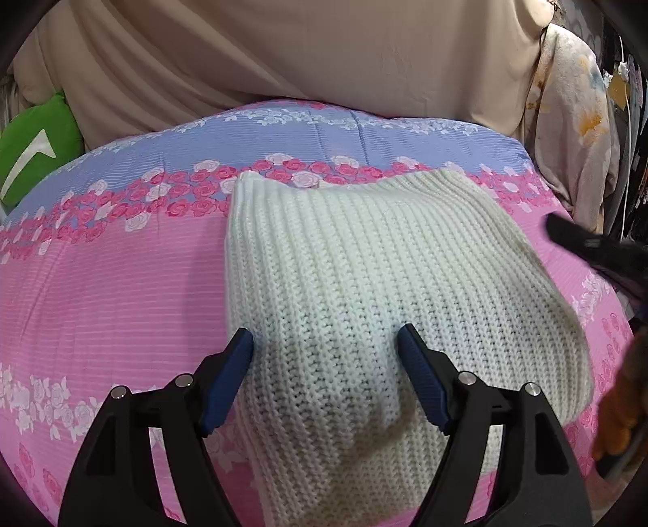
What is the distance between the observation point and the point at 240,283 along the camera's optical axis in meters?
0.133

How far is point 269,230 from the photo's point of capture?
0.478ft

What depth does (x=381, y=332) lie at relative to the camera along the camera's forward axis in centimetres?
11.2

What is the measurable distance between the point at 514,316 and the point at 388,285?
3.24 inches

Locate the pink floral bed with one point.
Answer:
(101, 284)

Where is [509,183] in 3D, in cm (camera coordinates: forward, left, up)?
(36.2, -36.4, 16.2)

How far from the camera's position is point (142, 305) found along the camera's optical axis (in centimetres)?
16.7

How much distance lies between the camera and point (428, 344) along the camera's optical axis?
4.34 inches

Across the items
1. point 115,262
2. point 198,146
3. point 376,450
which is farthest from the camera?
point 198,146

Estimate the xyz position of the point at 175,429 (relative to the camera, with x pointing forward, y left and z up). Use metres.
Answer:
(0.048, 0.040, -0.044)

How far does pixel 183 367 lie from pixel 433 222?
203 millimetres

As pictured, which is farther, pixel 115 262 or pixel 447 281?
pixel 115 262

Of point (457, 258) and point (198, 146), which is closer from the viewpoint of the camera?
point (457, 258)

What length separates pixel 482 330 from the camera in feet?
0.364

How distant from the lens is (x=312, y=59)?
0.379 m

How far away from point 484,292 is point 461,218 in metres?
0.069

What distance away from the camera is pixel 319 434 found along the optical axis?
0.090m

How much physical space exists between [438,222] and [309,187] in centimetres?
16.5

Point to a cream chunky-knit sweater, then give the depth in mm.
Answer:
[365, 284], 126 mm
